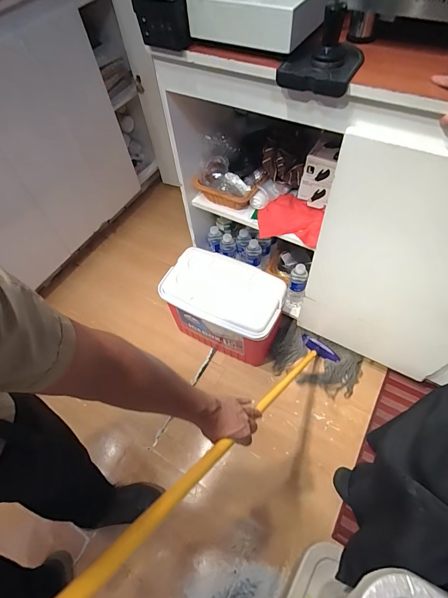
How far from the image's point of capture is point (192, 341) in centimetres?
131.8

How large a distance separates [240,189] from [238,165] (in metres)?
0.116

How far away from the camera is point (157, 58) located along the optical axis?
707mm

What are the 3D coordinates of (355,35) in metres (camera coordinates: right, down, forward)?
(0.251, -0.500, 0.627)

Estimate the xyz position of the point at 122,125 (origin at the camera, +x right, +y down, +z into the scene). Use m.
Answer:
(-0.522, -0.893, 1.703)

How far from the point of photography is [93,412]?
47.77 inches

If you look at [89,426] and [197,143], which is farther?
[89,426]

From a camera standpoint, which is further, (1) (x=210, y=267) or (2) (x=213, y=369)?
(2) (x=213, y=369)

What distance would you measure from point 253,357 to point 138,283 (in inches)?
24.70

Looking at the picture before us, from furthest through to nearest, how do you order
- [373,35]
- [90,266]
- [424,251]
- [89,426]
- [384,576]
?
1. [90,266]
2. [89,426]
3. [424,251]
4. [373,35]
5. [384,576]

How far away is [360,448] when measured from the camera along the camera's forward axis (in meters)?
1.068

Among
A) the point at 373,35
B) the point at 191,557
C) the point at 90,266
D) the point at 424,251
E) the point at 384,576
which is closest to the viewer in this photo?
the point at 384,576

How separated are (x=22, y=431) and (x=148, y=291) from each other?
988 millimetres

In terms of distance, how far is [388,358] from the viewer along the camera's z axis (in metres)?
1.086

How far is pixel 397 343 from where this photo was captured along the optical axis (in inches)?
39.93

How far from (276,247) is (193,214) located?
0.345m

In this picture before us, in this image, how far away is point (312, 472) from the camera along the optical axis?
103.9cm

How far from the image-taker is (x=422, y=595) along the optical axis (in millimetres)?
324

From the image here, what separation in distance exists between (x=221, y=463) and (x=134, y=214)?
1272mm

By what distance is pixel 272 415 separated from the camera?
3.730 ft

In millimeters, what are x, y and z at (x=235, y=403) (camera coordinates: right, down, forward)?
(20, 183, 579)

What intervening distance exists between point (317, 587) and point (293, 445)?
0.486 metres

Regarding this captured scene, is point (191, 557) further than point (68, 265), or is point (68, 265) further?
point (68, 265)
